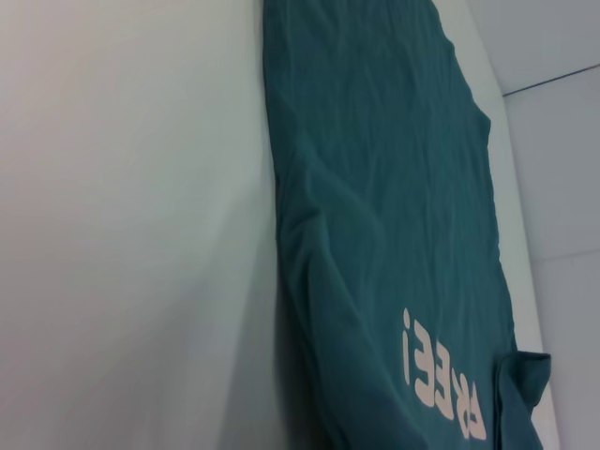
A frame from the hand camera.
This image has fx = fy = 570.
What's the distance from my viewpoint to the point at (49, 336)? about 14.5 centimetres
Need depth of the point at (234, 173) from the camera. about 23.8 centimetres
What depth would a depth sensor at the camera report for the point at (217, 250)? about 21.5 centimetres
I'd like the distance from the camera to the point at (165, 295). about 18.5 centimetres
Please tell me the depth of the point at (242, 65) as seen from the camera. about 26.5 centimetres
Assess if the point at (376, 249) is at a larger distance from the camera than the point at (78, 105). yes
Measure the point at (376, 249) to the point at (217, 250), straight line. about 13.0 centimetres
